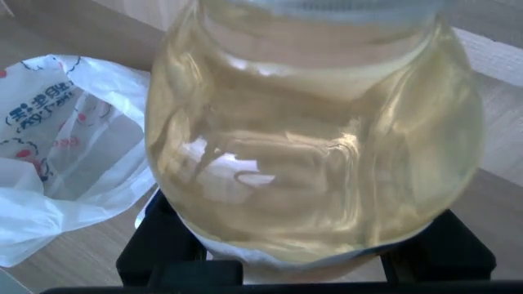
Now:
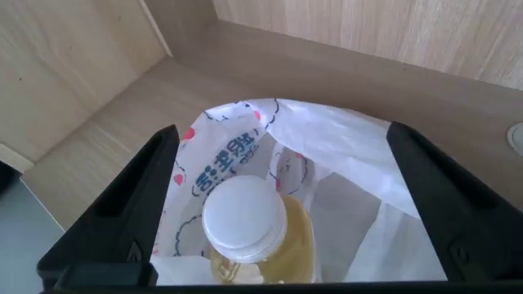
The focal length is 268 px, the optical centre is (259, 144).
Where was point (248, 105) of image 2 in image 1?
[54, 58]
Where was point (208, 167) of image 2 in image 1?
[24, 105]
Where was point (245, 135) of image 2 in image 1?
[62, 84]
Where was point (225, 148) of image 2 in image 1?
[43, 92]
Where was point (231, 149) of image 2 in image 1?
[49, 93]
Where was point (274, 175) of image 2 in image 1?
[80, 111]
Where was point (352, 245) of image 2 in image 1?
[124, 153]
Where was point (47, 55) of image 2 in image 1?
out of view
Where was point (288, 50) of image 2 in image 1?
[126, 28]
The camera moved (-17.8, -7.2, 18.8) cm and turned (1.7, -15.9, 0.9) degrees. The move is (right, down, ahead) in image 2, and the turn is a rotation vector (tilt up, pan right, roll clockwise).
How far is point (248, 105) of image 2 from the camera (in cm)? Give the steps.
Match in image 1: (54, 58)
Lens distortion: small
With the camera's turn undone = (54, 58) rotated by (-1.7, 15.9, -0.9) degrees = (153, 81)
Disparity in x = 153 - 248 = -95 px
Pixels from centre = 153 - 259 = -106 px
Depth = (focal length · move right - pixels from centre · move ahead) / disparity = (268 · (-17.8) - (-106) · 18.8) / (-95) = (-4770.4 - (-1992.8)) / (-95) = -2777.6 / (-95) = 29.2 cm
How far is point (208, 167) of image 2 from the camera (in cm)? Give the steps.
Match in image 1: (24, 105)
Lens distortion: small
With the camera's turn undone = (24, 105) rotated by (-1.7, 15.9, -0.9) degrees = (132, 122)
Disparity in x = 132 - 208 = -76 px
Pixels from centre = 132 - 259 = -127 px
Depth = (focal length · move right - pixels from centre · move ahead) / disparity = (268 · (-17.8) - (-127) · 18.8) / (-76) = (-4770.4 - (-2387.6)) / (-76) = -2382.8 / (-76) = 31.4 cm
